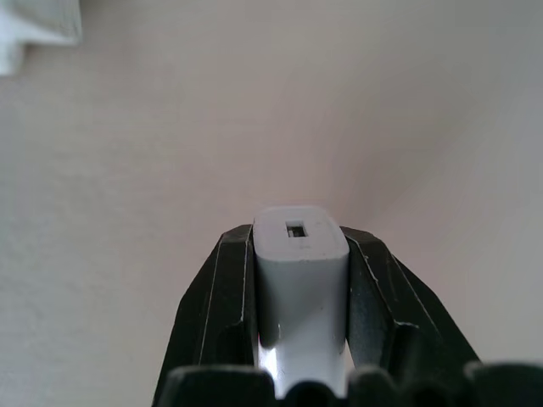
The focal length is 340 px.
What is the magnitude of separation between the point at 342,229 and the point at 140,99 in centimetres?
8.3

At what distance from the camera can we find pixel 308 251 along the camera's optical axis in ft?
0.256

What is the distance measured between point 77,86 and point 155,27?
0.033 meters

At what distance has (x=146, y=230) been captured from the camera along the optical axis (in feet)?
0.427

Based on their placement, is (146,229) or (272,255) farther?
(146,229)

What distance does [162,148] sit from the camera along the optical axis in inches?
4.91

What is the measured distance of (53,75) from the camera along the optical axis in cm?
10.9

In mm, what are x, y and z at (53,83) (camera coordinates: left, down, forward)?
(71, -40, 110)

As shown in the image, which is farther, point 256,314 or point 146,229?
point 146,229

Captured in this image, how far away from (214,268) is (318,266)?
0.023m

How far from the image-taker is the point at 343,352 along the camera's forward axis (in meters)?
0.083

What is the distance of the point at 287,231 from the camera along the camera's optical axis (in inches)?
3.40

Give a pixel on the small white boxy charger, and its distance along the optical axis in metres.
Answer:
(299, 254), 0.077 metres

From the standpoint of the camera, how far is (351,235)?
0.085 m

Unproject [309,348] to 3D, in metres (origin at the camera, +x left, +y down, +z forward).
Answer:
(-0.010, 0.034, 0.081)

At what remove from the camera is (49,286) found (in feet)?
0.422

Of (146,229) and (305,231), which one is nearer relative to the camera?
(305,231)

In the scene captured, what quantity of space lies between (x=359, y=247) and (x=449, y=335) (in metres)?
0.025
